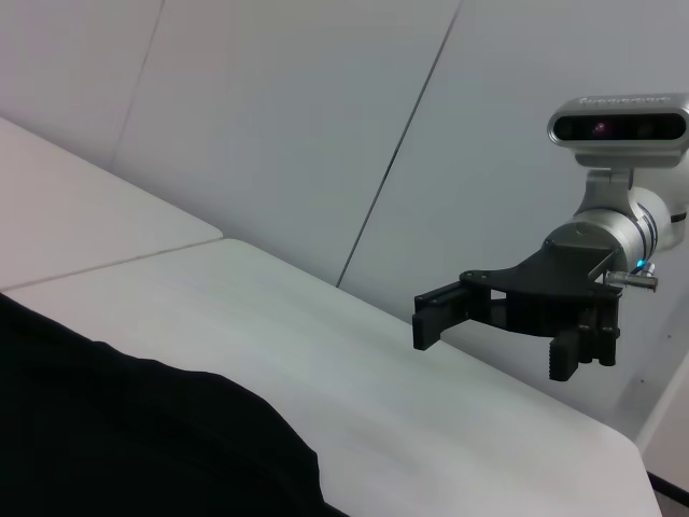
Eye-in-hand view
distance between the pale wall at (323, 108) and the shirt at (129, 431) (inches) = 23.0
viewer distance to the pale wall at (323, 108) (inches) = 35.0
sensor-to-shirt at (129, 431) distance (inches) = 16.1
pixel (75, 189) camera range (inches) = 32.6
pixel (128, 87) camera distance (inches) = 37.4
